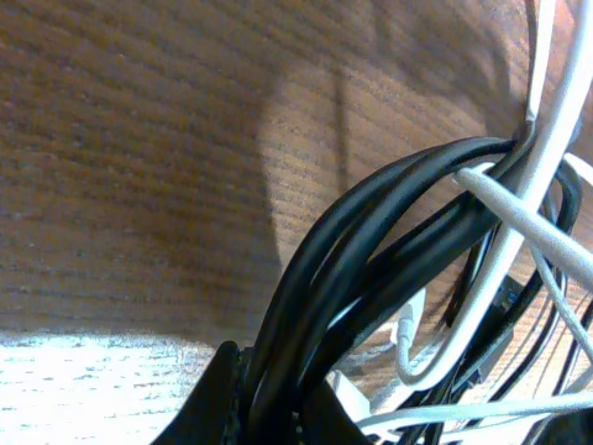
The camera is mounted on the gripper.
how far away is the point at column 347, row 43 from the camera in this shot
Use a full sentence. The point at column 347, row 43 sits 86 millimeters from the camera.
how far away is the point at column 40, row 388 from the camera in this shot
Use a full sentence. The point at column 40, row 388 sits 79 millimeters from the camera.
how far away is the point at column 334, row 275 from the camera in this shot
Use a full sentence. The point at column 334, row 275 sits 72 millimeters from the camera.
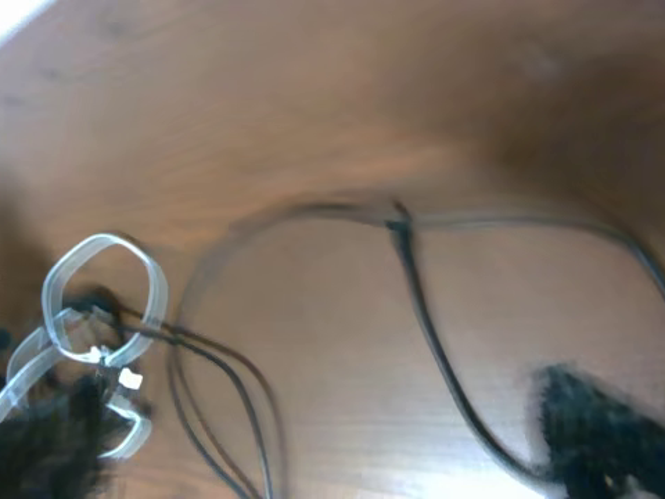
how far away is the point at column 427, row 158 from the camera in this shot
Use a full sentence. The point at column 427, row 158 sits 267 millimeters from the camera.
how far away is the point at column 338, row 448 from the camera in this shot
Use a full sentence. The point at column 338, row 448 sits 270 millimeters from the camera.
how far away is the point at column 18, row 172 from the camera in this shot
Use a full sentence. The point at column 18, row 172 sits 478 millimeters from the camera.
